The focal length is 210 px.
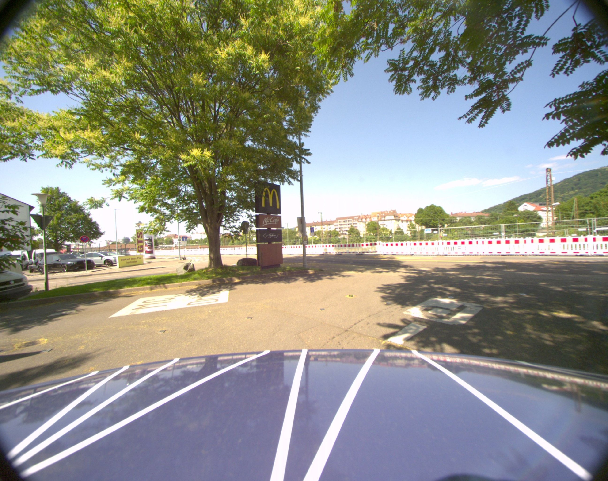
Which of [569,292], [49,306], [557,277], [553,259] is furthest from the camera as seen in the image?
[553,259]

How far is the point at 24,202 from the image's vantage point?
46392 millimetres

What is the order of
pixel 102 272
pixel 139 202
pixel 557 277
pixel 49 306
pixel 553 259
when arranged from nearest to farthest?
1. pixel 49 306
2. pixel 557 277
3. pixel 139 202
4. pixel 553 259
5. pixel 102 272

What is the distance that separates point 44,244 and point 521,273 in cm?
2107

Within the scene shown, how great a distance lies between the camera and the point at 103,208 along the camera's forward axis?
1044 centimetres

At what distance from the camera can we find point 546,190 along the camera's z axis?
29.9m

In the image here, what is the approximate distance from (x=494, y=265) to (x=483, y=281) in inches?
199

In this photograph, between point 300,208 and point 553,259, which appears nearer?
point 300,208

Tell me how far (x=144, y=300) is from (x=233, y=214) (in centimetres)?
457

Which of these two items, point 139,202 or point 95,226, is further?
point 95,226

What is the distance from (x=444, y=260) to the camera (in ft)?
43.8

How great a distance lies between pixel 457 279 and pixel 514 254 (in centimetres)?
873

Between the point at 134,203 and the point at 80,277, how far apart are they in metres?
11.3

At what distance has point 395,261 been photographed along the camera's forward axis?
14276mm

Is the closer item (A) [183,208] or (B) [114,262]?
(A) [183,208]

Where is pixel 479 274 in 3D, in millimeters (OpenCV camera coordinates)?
(7090, 1303, 8688)

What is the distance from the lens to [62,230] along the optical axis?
50.1 meters

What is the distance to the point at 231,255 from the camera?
31204 millimetres

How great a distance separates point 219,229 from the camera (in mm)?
9986

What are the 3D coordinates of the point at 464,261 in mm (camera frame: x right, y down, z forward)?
(9467, 1099, 12665)

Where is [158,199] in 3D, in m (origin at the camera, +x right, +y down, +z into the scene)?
(-6.45, -1.92, 9.38)

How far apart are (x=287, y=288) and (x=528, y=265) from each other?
1179cm

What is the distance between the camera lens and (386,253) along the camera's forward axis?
17.7 m
